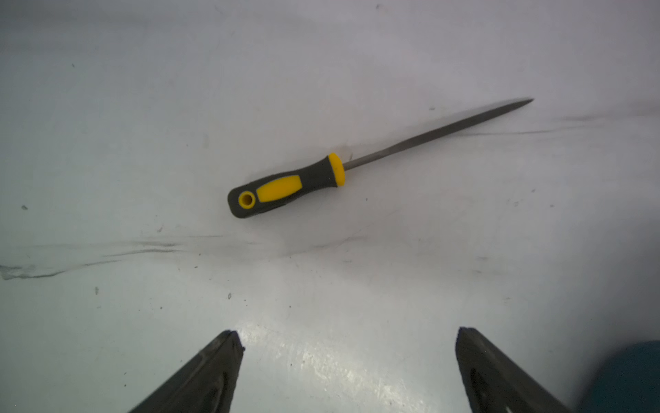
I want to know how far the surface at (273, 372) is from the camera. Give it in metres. 0.130
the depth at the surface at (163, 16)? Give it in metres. 0.120
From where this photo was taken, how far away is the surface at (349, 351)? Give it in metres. 0.131
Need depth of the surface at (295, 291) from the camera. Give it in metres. 0.128
